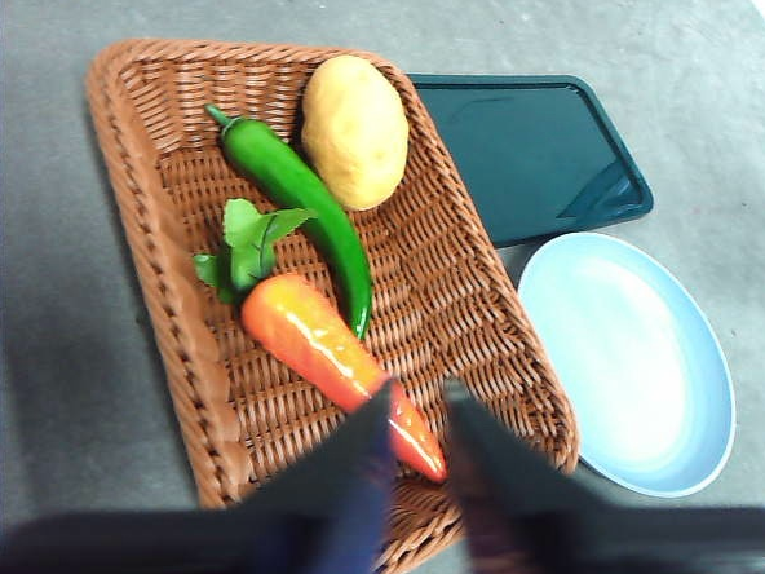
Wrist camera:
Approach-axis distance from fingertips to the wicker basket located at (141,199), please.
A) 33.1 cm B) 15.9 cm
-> B
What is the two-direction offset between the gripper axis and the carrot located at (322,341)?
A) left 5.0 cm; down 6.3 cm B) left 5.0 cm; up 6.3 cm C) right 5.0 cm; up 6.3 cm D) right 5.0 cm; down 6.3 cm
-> A
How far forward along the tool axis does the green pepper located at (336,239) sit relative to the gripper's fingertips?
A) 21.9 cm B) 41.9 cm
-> A
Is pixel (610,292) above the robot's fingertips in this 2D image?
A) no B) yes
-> B
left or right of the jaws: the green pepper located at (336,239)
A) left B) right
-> A
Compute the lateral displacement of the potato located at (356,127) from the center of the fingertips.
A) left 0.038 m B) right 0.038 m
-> A
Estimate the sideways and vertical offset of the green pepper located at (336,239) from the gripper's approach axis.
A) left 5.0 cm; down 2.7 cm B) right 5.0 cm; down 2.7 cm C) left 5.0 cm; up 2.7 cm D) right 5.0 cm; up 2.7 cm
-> A
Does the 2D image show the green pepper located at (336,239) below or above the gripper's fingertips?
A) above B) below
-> A
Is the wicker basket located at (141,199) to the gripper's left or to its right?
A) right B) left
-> B
